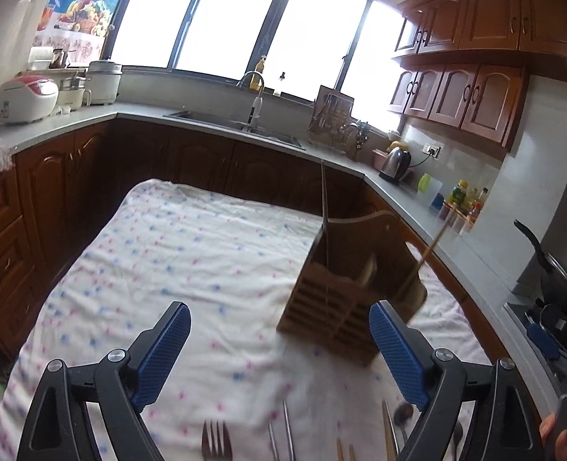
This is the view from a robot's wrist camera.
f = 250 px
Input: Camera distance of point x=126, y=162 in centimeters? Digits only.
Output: 115.4
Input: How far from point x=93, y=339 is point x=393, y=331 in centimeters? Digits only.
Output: 28.9
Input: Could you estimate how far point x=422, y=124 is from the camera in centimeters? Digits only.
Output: 160.7
